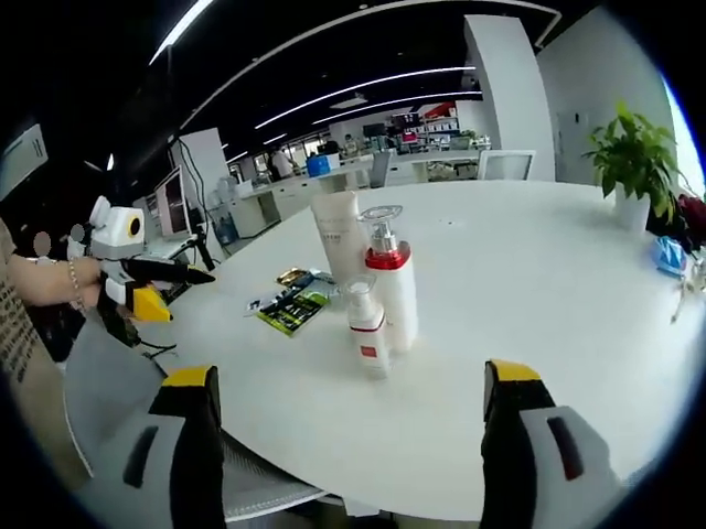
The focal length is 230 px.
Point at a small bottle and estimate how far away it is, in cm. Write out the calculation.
Position in the image: (366, 313)
Endpoints: (350, 329), (384, 324)
Span in pixels = sqrt((384 - 350)^2 + (329 - 324)^2) = 34 px
Physical span ≈ 3.0 cm
Depth = focal length * physical span / span in pixels = 230 * 3.0 / 34 = 20.3 cm
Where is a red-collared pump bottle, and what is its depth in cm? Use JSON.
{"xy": [388, 256], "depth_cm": 20.2}
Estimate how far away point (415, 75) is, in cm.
339.0
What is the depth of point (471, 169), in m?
3.446
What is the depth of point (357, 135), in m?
5.122
